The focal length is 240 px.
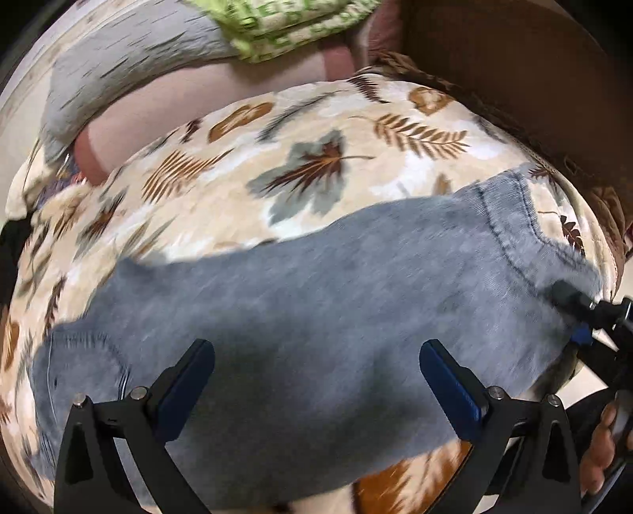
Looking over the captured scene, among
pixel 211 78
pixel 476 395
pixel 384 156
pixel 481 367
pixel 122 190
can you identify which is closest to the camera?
pixel 476 395

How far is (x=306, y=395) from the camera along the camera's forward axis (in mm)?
143

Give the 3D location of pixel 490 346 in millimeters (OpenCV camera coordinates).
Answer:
(120, 51, 129)

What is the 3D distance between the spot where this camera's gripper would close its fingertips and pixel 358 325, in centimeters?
4.3

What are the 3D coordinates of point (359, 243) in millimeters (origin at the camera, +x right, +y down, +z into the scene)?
(32, -20, 172)

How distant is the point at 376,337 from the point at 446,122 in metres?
0.385

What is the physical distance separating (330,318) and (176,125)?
579 millimetres

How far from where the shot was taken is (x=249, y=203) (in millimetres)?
256

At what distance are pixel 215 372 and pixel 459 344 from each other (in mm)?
170

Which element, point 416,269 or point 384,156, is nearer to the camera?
point 416,269

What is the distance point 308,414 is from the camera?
5.37 inches

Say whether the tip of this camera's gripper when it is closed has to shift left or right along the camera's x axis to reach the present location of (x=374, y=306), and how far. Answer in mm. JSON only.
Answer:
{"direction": "right", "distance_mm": 40}

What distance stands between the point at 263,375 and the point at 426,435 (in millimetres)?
118

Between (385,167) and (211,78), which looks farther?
(211,78)

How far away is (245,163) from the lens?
29.2 cm

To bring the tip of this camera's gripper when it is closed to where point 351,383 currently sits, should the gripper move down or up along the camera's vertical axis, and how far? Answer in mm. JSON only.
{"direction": "down", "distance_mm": 38}

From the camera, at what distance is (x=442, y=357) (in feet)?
0.283

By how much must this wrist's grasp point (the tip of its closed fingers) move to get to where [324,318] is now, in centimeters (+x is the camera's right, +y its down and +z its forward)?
(0.7, -0.4, 3.1)

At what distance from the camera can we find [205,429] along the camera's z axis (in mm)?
132

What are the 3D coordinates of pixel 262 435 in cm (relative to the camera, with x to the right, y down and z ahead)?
(-3.5, 10.7, 13.0)

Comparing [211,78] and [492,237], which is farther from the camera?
[211,78]

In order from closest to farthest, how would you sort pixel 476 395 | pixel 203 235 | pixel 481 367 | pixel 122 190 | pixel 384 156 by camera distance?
1. pixel 476 395
2. pixel 481 367
3. pixel 203 235
4. pixel 384 156
5. pixel 122 190

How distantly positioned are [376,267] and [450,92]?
0.501m

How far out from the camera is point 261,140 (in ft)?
1.061

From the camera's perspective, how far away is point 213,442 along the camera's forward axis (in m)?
0.127

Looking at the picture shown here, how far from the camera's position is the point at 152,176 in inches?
13.09

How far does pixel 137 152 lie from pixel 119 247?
1.151 feet
